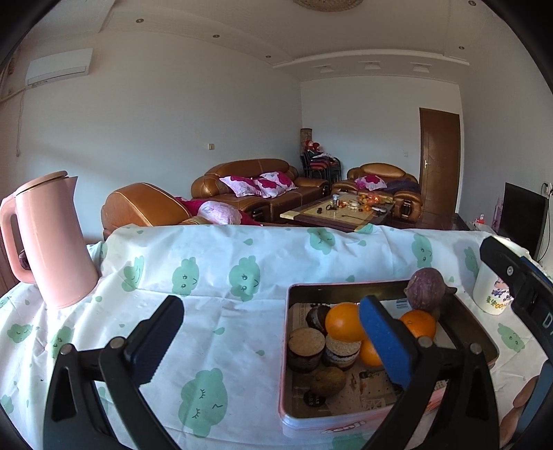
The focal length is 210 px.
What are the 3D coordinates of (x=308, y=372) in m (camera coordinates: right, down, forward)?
(0.035, 0.124, 0.163)

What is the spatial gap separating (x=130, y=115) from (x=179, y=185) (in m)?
1.107

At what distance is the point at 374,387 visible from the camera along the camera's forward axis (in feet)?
0.445

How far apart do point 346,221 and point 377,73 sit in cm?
374.7

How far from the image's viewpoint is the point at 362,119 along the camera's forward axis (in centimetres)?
354.4

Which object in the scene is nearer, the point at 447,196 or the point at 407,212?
the point at 407,212

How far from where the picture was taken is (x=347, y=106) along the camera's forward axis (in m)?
3.617

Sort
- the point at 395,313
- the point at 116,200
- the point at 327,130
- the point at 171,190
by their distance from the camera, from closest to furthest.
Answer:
the point at 395,313, the point at 116,200, the point at 171,190, the point at 327,130

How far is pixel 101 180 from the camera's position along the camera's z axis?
63.87 inches

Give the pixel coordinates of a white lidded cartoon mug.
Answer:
(491, 294)

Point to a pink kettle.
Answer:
(52, 239)

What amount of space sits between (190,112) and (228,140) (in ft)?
2.509

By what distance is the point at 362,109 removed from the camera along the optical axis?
136.24 inches

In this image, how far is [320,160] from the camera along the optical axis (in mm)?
3889

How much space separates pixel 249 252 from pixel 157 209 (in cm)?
99.9

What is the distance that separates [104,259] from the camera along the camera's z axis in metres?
0.306

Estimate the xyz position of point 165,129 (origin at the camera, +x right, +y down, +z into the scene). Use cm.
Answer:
(-126.1, -127.6, 207.0)

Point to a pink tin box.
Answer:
(345, 425)

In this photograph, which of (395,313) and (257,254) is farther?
(257,254)

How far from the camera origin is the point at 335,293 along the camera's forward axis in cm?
22.6

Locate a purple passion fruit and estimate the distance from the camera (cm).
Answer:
(426,290), 16.9 cm
